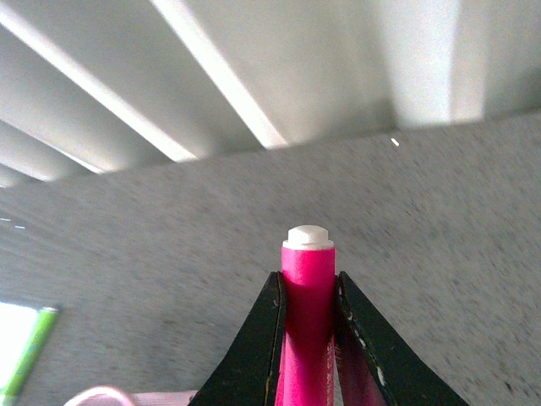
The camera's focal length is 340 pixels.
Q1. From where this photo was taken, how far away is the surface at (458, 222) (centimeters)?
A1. 25.3 centimeters

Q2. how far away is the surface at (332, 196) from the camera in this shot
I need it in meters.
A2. 0.311 meters

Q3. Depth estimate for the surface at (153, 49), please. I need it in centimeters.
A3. 32.1 centimeters

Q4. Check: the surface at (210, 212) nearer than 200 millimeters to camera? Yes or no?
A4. no

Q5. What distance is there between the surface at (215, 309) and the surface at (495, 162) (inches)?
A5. 10.5 inches

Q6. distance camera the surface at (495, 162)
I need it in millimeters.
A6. 260 millimeters

